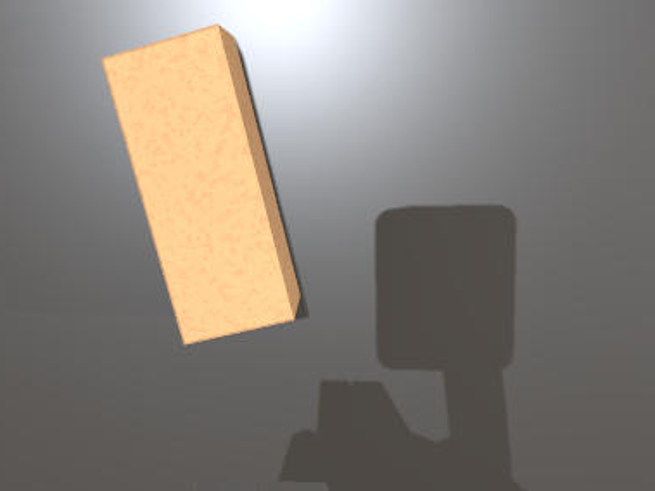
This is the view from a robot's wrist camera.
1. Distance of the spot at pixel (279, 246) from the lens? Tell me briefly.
Maybe 20.5 centimetres.
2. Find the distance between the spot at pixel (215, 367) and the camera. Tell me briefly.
23.4 centimetres from the camera.
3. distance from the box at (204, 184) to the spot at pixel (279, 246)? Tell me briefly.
Approximately 2.7 centimetres.
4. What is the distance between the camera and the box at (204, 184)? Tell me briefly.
Maybe 19.4 centimetres.
